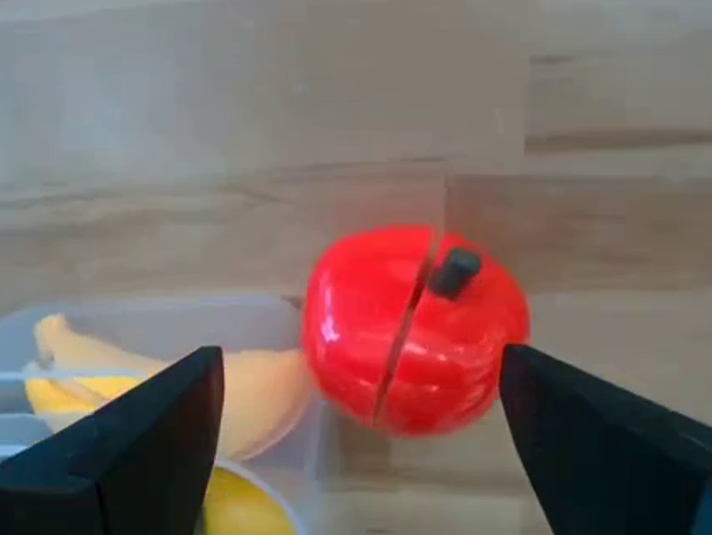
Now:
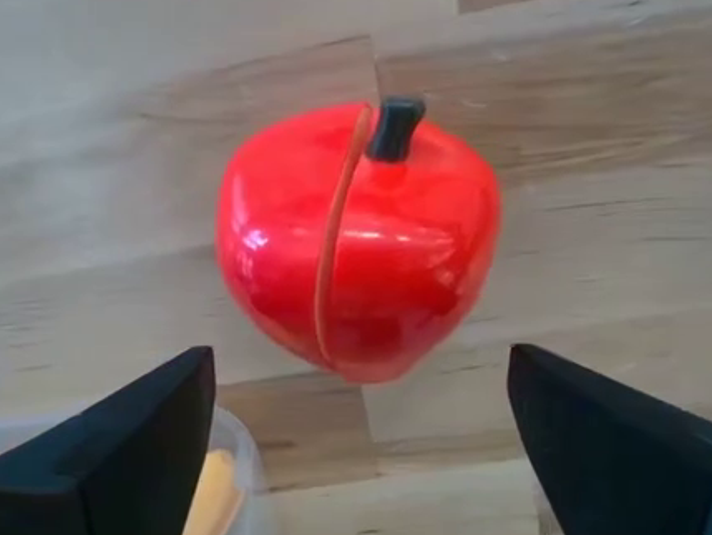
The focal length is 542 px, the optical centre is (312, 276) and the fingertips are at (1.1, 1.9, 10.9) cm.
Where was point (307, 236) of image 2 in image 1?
[375, 341]
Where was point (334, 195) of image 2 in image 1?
[400, 316]
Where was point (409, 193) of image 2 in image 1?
[457, 325]
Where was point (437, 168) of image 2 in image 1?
[482, 305]
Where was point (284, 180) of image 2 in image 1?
[361, 293]
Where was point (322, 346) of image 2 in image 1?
[377, 421]
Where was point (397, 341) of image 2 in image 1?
[434, 426]
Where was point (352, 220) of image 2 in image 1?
[413, 338]
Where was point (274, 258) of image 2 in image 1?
[346, 351]
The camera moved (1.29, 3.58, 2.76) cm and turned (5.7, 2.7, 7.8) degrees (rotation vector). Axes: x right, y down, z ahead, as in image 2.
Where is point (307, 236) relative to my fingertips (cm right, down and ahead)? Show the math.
Same point in image 1: (375, 341)
Lens distortion: small
Without the rotation = (375, 341) rotated by (-5.7, -2.7, -7.8) degrees = (362, 388)
Shift in y = 388 - 236 = 152 px
Pixels from centre = 388 - 276 = 112 px
Depth = (focal length * move down - pixels from centre * move ahead) / shift = (542 * 3.58 - 112 * 2.76) / 152 = (1940.36 - 309.12) / 152 = 1631.24 / 152 = 10.7 cm
Right of the camera = (x - centre x) * depth / focal length = (307 - 312) * 10.7 / 542 = -0.1 cm
Down from the camera = (y - centre y) * depth / focal length = (236 - 276) * 10.7 / 542 = -0.8 cm
From the fingertips = (right, down, depth) - fingertips = (-0.1, -0.8, 10.7) - (1.1, 1.9, 10.9) = (-1.2, -2.7, -0.2) cm
Would closing now pinch that exact spot? no
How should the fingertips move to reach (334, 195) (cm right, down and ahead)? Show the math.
Same point in image 1: (400, 316)
Lens distortion: small
Without the rotation = (400, 316) rotated by (-5.7, -2.7, -7.8) degrees = (383, 359)
Shift in y = 359 - 195 = 164 px
Pixels from centre = 359 - 276 = 83 px
Depth = (focal length * move down - pixels from centre * move ahead) / shift = (542 * 3.58 - 83 * 2.76) / 164 = (1940.36 - 229.08) / 164 = 1711.28 / 164 = 10.4 cm
Right of the camera = (x - centre x) * depth / focal length = (334 - 312) * 10.4 / 542 = 0.4 cm
Down from the camera = (y - centre y) * depth / focal length = (195 - 276) * 10.4 / 542 = -1.6 cm
From the fingertips = (right, down, depth) - fingertips = (0.4, -1.6, 10.4) - (1.1, 1.9, 10.9) = (-0.7, -3.5, -0.5) cm
Would closing now pinch that exact spot? no
